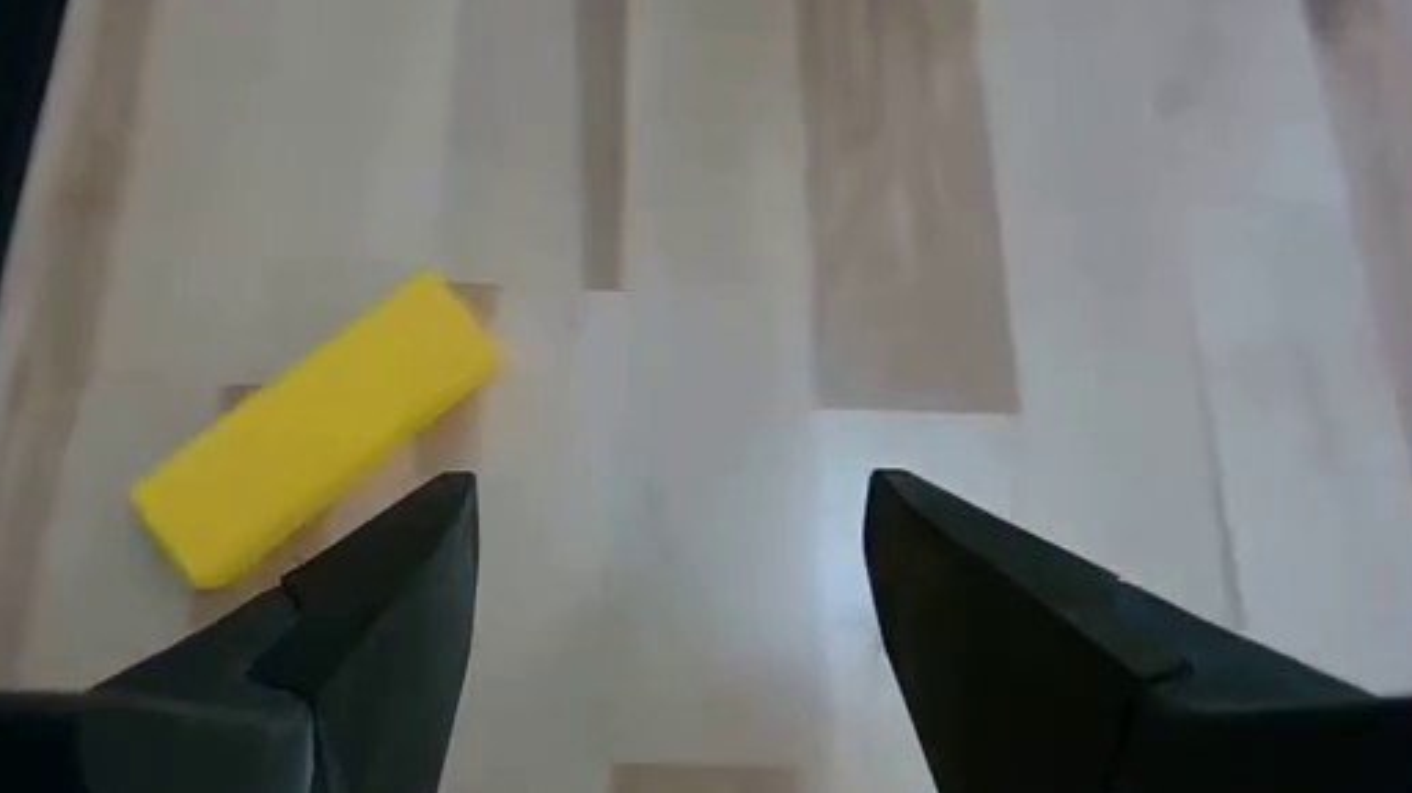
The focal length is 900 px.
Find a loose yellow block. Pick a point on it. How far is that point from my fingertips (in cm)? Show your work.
Where the fingertips would meet: at (667, 513), depth ≈ 10.9 cm
Loose yellow block: at (320, 428), depth ≈ 17.8 cm
Ahead = object depth - fingertip depth = 17.8 - 10.9 = 6.9 cm
Right of the fingertips ≈ -6.3 cm
Down from the fingertips ≈ -0.5 cm
Total distance = √(ahead² + right² + down²) = √(6.9² + (-6.3)² + (-0.5)²) = 9.4 cm
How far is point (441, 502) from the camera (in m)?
0.094
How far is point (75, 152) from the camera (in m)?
0.211
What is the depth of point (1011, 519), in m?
0.191
